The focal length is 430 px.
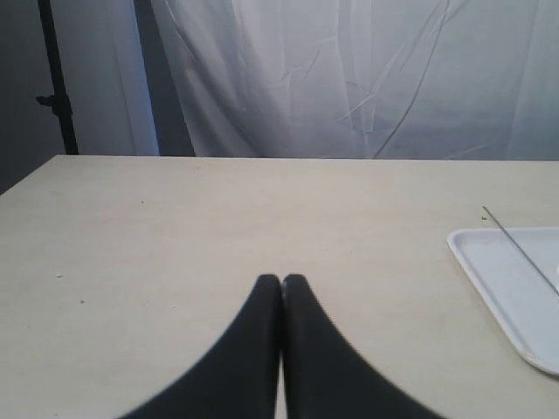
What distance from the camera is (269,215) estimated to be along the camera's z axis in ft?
1.728

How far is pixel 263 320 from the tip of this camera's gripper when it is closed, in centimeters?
3.1

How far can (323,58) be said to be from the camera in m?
0.753

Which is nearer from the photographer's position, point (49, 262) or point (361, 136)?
point (49, 262)

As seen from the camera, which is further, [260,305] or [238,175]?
[238,175]

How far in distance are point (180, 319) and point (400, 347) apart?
0.607 ft

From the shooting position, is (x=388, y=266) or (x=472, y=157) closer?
(x=388, y=266)

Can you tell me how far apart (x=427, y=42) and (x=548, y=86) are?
0.729ft

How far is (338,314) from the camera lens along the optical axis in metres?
0.377

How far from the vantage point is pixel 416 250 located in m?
0.459

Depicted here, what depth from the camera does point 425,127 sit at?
0.790 metres

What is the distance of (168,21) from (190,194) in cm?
41.5

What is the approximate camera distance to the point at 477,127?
30.81 inches

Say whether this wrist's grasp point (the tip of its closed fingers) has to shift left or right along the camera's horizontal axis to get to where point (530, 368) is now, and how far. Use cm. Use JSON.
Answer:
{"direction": "right", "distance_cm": 18.8}

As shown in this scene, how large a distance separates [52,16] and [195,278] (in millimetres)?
557

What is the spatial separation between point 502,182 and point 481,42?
26.4 cm

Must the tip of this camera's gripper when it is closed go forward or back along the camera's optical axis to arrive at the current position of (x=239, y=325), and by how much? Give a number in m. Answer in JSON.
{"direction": "back", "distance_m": 0.032}

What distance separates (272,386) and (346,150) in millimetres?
778

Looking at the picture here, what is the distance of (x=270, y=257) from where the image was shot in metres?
0.452

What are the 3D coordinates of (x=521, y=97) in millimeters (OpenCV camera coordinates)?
(420, -161, 751)

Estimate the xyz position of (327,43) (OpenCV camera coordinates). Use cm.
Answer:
(8.5, -25.2, 74.0)

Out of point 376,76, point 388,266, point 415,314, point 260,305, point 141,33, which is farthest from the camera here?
point 141,33

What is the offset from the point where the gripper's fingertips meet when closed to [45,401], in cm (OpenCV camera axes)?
(-16.6, 11.7, 18.7)

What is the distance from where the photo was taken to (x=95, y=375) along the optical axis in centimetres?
32.4

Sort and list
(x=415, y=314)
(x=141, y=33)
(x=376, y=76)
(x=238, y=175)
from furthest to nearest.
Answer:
(x=141, y=33)
(x=376, y=76)
(x=238, y=175)
(x=415, y=314)

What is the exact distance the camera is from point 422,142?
31.70 inches

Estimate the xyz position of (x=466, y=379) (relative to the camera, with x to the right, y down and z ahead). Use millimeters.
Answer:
(138, 139, 319)
